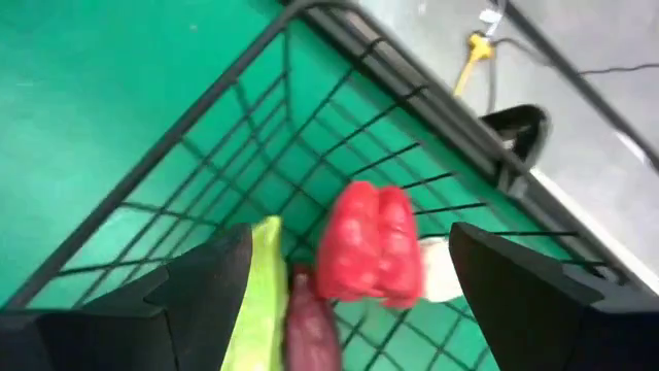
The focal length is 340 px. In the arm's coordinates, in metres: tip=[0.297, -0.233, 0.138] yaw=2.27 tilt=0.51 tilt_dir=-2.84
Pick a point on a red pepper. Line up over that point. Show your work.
Red pepper: at (368, 245)
Spot straight below the gripper: (301, 228)
Gap right in the image ≈ 0.033 m
Gap up in the image ≈ -0.009 m
Image right, in the arm's axes = (cos(yaw), sin(yaw)) = (cos(2.27), sin(2.27)) = (-0.644, 0.765)
Image up, in the arm's axes = (-sin(yaw), cos(yaw)) = (-0.765, -0.644)
Move = gap right × image right + gap up × image up = 0.033 × (-0.644, 0.765) + (-0.009) × (-0.765, -0.644) = (-0.014, 0.031) m
Target = tip + move = (0.297, -0.233) + (-0.014, 0.031) = (0.283, -0.202) m
Length of the move = √((-0.014)² + 0.031²) = 0.034 m
Already lined up (within 0.02 m)? 0.034 ≥ 0.02, so no
